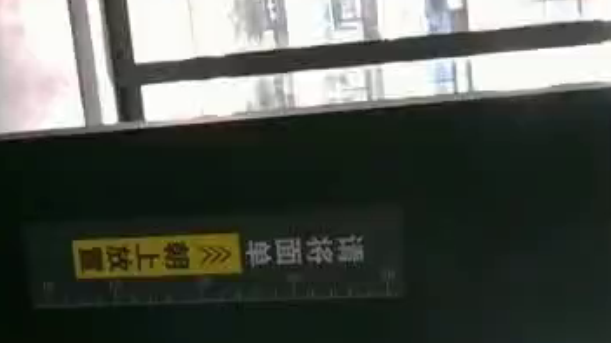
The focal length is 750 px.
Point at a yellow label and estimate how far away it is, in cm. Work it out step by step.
Location: (178, 255)
Edges: (74, 261), (239, 252)
Size in pixels = sqrt((239 - 74)^2 + (261 - 252)^2) = 165 px
Real size ≈ 9.0 cm
Distance from the camera = focal length * real size / size in pixels = 750 * 9.0 / 165 = 40.9 cm
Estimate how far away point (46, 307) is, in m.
0.40
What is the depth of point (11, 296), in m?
0.41
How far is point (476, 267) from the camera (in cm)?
36.6
